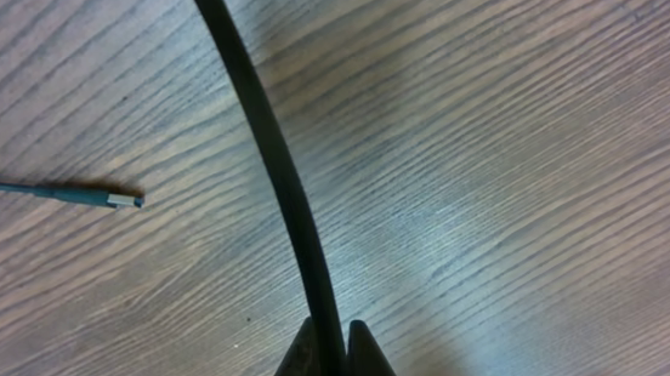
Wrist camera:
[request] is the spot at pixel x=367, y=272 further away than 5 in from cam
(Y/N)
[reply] Y
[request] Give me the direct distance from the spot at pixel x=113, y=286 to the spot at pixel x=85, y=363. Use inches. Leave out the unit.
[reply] 2.7
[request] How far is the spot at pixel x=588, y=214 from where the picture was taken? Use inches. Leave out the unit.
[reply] 9.7
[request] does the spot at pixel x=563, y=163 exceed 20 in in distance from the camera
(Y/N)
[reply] N
